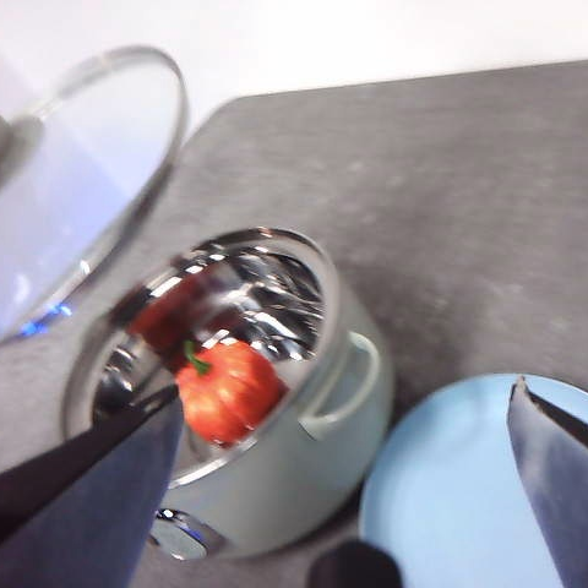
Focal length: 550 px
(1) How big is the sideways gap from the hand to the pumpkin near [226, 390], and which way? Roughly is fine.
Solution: Around 4 in to the left.
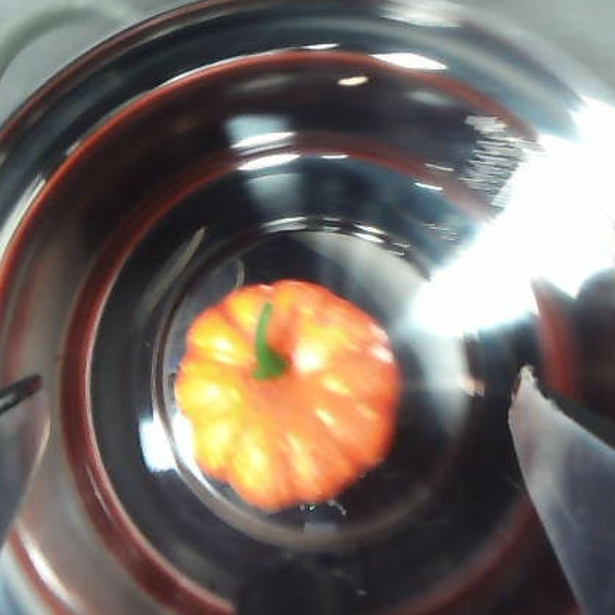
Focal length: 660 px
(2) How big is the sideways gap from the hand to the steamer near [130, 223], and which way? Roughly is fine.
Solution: Around 2 in to the left.
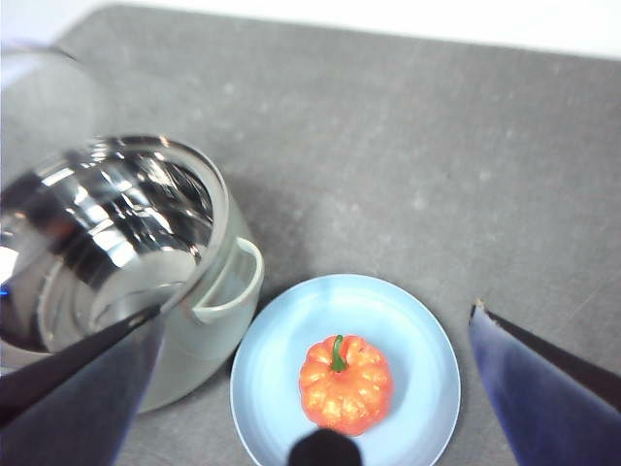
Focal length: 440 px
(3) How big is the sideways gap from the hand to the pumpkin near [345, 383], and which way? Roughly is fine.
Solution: Around 1 in to the right.
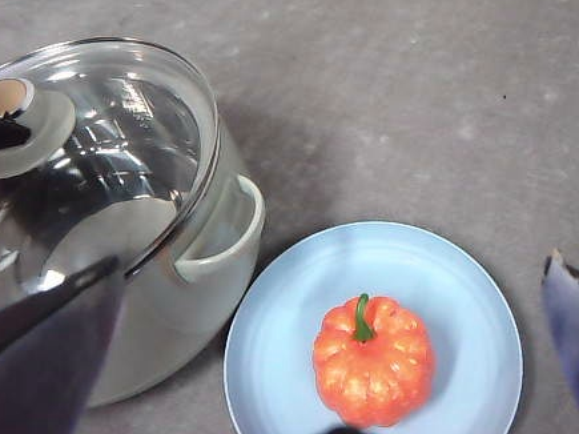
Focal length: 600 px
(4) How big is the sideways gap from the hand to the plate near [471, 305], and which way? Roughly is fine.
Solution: Around 4 in to the right.
